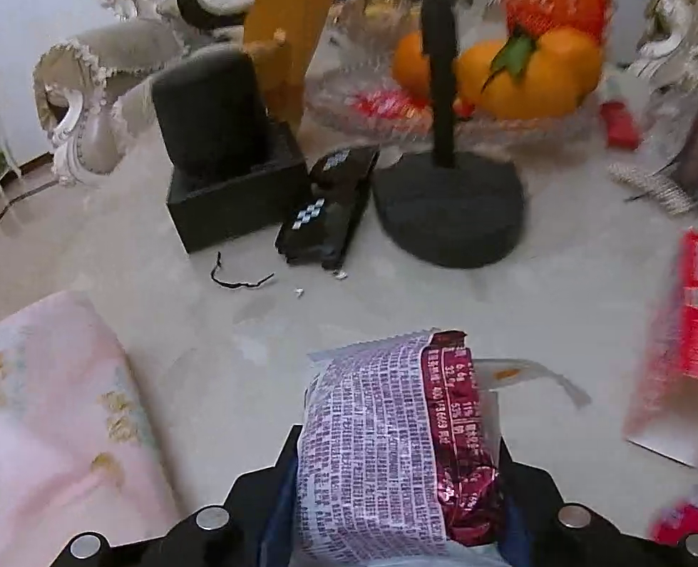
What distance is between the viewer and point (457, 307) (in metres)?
0.22

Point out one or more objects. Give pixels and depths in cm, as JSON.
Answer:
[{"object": "crinkled snack wrapper", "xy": [386, 453], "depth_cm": 8.8}, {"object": "pink tissue pack", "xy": [50, 418], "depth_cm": 12.5}]

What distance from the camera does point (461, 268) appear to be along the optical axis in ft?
0.79

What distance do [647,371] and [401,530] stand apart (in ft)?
0.50

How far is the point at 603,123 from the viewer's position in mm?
386

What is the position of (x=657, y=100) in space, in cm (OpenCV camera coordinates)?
(30.6, -20.0, 33.9)

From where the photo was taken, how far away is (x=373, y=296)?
0.23 meters

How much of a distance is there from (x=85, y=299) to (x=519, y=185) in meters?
0.27

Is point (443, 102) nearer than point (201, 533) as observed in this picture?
No

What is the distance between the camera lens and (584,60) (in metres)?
0.31

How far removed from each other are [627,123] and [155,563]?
487 millimetres

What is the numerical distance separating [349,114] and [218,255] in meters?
0.16

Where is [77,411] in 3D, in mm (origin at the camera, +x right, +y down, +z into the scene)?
(-104, 44, 137)

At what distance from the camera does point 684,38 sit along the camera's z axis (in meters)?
0.79

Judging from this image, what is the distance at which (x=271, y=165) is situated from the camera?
0.28 m

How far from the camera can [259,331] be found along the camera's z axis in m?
0.23

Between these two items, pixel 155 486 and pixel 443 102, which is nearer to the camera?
pixel 155 486

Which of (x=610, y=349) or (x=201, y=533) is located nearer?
(x=201, y=533)
